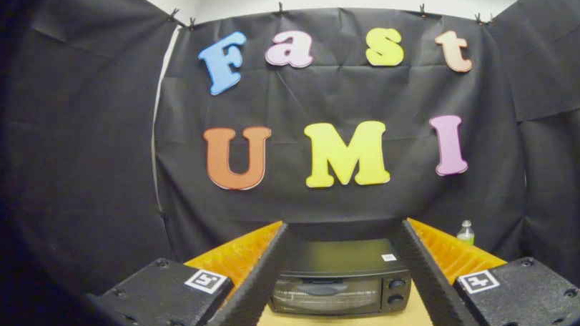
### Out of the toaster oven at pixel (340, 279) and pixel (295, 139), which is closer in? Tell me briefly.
Going with the toaster oven at pixel (340, 279).

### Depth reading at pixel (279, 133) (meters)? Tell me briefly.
1.093 meters, roughly.

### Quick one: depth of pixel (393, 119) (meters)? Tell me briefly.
Pixel (393, 119) sits about 1.017 meters away.

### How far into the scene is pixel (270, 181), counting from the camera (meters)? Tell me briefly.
Pixel (270, 181) sits about 1.044 meters away.

